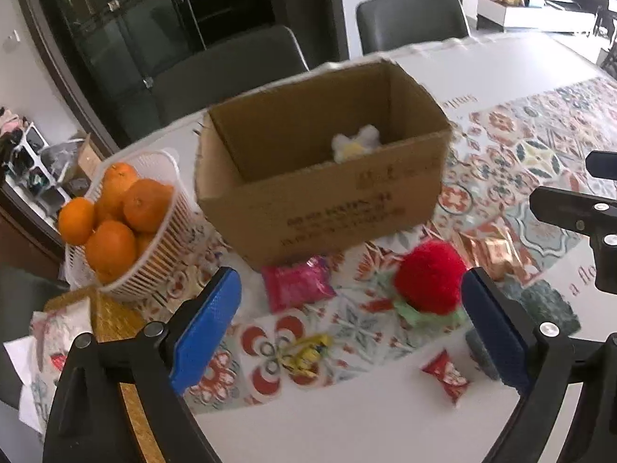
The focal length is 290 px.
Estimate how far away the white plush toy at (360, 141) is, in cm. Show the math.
True size ≈ 6.1 cm
Opposite edges: (332, 150), (379, 135)
Apparent size = √((379 - 332)² + (150 - 135)²) = 49 px
Distance from the camera = focal length · true size / apparent size = 290 · 6.1 / 49 = 36.1 cm
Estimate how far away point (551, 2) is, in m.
2.167
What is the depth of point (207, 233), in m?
0.378
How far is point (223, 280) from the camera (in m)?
0.099
